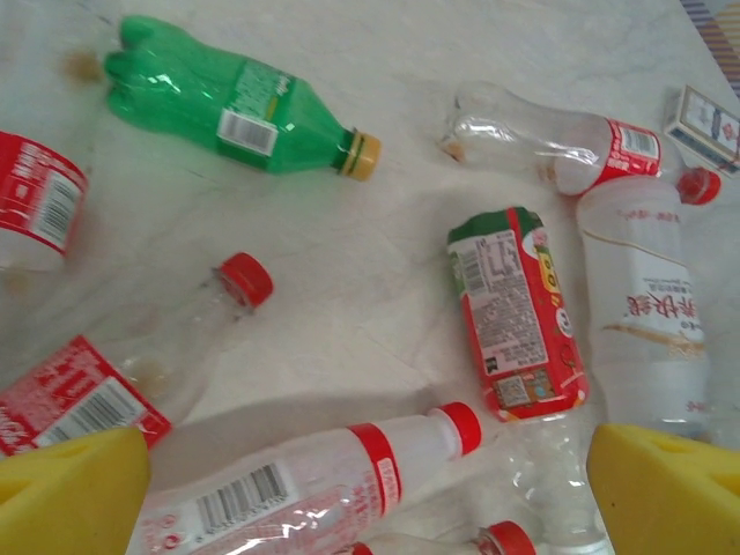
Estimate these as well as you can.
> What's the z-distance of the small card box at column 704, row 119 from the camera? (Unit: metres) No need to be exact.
roughly 0.44 metres
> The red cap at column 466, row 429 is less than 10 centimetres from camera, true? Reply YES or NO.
NO
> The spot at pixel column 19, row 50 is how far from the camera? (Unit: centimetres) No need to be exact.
roughly 29 centimetres
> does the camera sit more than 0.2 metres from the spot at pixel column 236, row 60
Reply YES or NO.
YES
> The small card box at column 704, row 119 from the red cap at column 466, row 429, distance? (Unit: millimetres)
roughly 415 millimetres
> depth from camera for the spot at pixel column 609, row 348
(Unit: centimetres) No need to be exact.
roughly 29 centimetres
